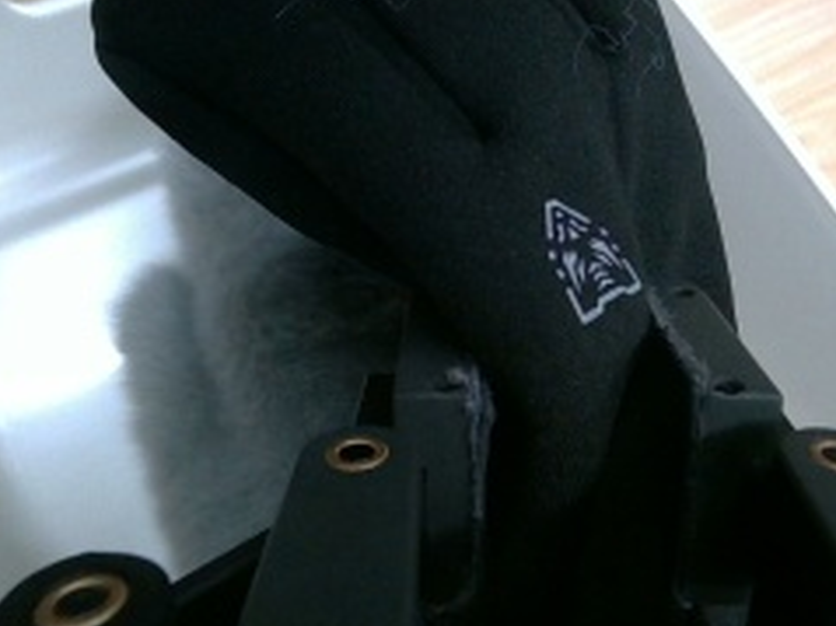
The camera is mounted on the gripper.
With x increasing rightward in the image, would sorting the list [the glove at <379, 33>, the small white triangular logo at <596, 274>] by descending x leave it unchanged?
no
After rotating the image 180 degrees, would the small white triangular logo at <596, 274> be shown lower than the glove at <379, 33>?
no
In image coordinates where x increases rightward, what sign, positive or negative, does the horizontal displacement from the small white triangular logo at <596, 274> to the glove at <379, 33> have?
negative
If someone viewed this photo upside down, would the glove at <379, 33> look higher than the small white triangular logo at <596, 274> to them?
no
